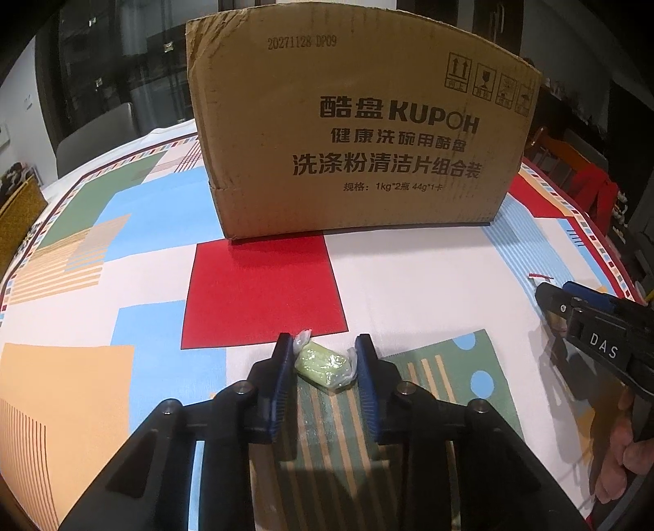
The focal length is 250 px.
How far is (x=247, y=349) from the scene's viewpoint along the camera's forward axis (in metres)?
0.126

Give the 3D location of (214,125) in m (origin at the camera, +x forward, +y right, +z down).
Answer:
(0.104, -0.057, -0.079)

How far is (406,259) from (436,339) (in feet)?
0.199

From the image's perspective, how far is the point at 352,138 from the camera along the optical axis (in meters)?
0.124

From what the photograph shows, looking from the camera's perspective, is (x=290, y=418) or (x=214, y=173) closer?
(x=290, y=418)

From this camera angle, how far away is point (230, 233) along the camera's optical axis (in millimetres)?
162

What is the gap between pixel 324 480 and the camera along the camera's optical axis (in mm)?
85

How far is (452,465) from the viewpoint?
0.084 meters

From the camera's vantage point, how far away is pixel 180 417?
0.064m

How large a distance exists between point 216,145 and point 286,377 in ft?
0.398

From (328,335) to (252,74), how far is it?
0.463 feet

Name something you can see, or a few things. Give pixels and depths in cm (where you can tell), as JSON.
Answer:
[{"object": "patterned tablecloth", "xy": [409, 286], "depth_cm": 15.3}, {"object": "brown cardboard box", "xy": [360, 135], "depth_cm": 12.3}, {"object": "clear twist wrapper", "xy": [325, 366]}]

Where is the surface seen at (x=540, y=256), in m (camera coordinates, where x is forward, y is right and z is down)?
(0.176, 0.209, -0.021)

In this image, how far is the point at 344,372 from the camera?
0.112m

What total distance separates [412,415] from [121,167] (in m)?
0.534

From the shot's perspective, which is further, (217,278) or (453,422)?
(217,278)

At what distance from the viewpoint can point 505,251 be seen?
177 millimetres

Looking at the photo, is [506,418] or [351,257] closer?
[506,418]
